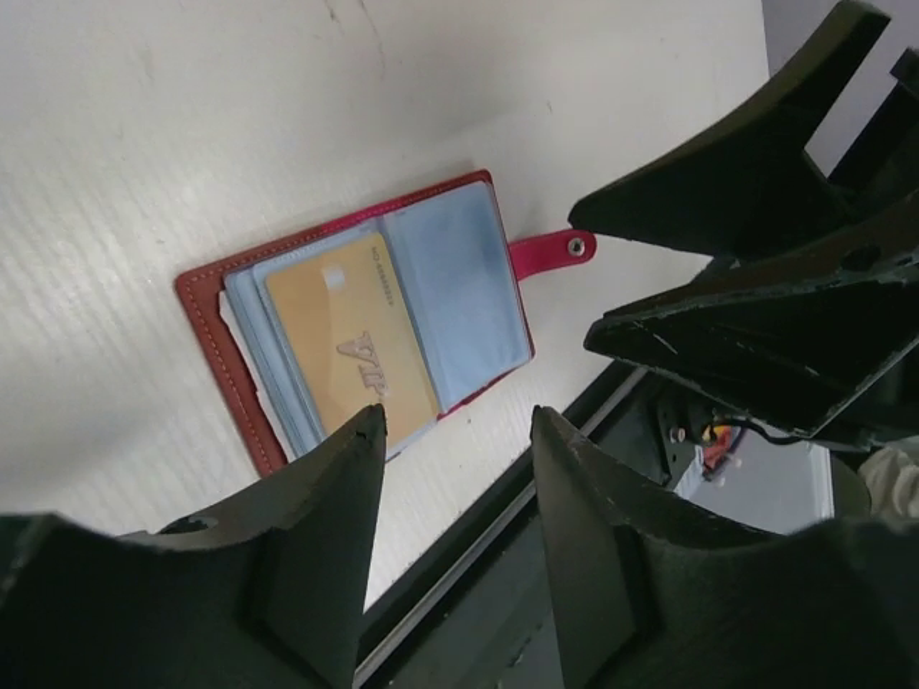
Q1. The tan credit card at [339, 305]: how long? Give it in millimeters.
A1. It comes to about 83 millimeters.

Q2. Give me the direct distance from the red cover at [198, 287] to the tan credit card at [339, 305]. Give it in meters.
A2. I get 0.050 meters.

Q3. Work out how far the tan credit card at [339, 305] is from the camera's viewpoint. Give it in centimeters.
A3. Around 21.5 centimeters.

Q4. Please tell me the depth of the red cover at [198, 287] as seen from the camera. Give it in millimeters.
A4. It's roughly 188 millimeters from the lens.

